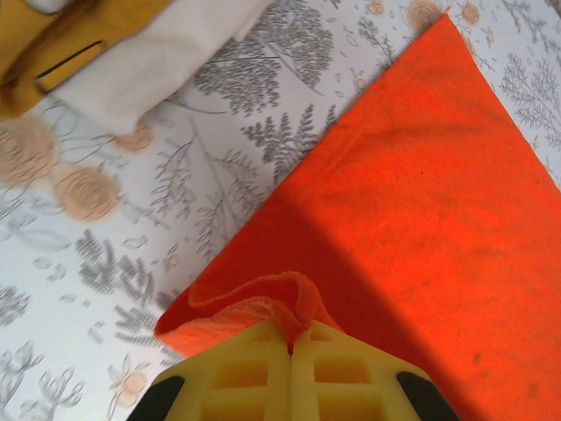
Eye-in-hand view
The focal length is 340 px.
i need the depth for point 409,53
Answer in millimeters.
About 267mm.
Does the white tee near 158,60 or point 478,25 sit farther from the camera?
Point 478,25.
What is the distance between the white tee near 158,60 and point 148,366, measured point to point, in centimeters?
About 16cm.
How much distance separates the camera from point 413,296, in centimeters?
About 26cm.
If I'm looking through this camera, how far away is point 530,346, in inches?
About 12in.
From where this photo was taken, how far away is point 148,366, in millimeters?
About 185mm.
